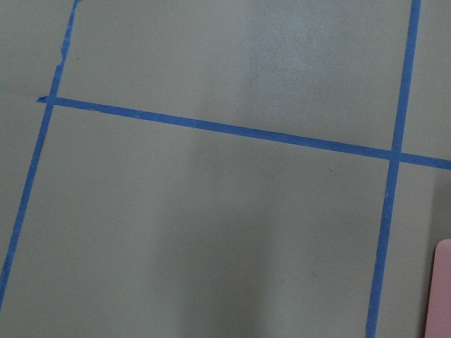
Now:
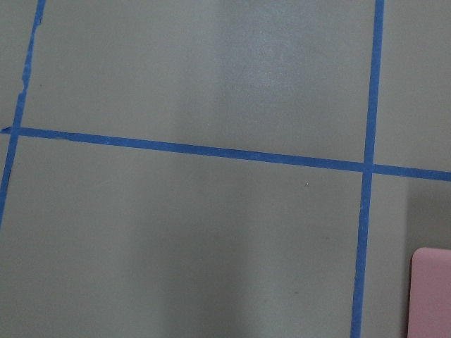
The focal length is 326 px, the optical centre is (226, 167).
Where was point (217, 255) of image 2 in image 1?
[238, 232]
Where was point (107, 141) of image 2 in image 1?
[137, 115]
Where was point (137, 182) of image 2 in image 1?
[164, 156]
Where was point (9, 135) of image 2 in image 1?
[45, 104]
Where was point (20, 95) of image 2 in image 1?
[57, 66]
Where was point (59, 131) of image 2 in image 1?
[92, 103]
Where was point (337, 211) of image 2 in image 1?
[361, 197]
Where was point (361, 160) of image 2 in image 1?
[389, 148]
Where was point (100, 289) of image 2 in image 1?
[122, 257]
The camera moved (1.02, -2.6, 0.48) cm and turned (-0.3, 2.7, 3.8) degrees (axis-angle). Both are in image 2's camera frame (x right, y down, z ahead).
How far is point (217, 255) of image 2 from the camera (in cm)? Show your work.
In image 1: (238, 232)
Lens distortion: small
Without the rotation = (238, 232) rotated by (0.3, -2.7, -3.8) degrees = (227, 230)
Disparity in y = 230 - 255 = -25 px
Pixels from centre = 230 - 167 = 63 px
Depth = (focal length * move down - pixels from centre * move ahead) / disparity = (326 * (-2.6) - 63 * 0.48) / (-25) = (-847.6 - 30.24) / (-25) = -877.84 / (-25) = 35.1 cm
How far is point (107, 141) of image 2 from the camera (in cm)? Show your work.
In image 1: (137, 115)
Lens distortion: small
Without the rotation = (137, 115) rotated by (0.3, -2.7, -3.8) degrees = (117, 119)
Disparity in y = 119 - 141 = -22 px
Pixels from centre = 119 - 167 = -48 px
Depth = (focal length * move down - pixels from centre * move ahead) / disparity = (326 * (-2.6) - (-48) * 0.48) / (-22) = (-847.6 - (-23.04)) / (-22) = -824.56 / (-22) = 37.5 cm
